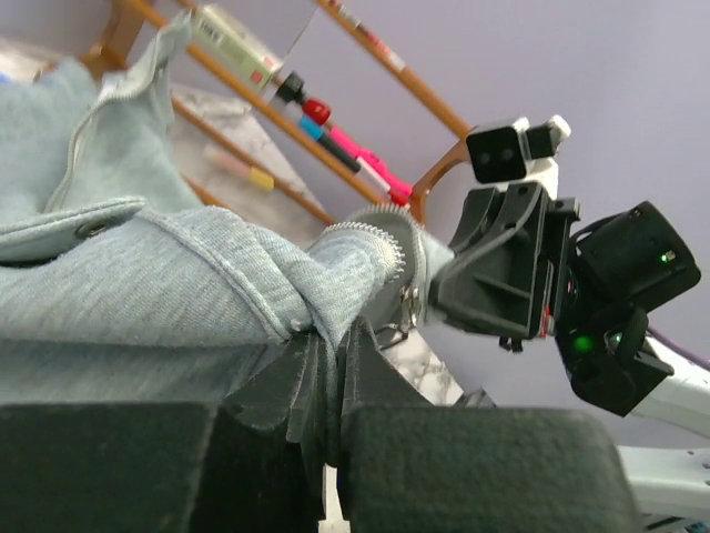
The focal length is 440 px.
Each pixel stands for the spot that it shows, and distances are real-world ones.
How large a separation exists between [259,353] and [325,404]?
29 millimetres

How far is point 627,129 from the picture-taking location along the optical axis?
2.101 ft

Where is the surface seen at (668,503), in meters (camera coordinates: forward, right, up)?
(0.413, 0.297, -0.222)

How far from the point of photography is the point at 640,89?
2.048 ft

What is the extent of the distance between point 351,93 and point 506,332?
0.70 metres

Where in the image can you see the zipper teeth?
(387, 237)

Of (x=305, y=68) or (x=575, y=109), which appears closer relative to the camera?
(x=575, y=109)

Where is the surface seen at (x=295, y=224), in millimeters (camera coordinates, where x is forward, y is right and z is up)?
(723, -105, 78)

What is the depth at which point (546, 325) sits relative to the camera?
0.27 meters

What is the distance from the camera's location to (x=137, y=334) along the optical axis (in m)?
0.11

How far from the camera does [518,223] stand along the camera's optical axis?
0.27m

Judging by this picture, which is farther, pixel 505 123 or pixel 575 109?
pixel 575 109

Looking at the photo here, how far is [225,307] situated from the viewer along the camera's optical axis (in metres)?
0.11

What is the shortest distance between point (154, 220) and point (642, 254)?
32.1 cm

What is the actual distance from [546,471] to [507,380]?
799mm

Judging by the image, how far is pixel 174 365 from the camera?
12.3 cm

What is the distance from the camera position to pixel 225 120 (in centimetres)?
80.7

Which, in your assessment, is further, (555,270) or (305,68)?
(305,68)
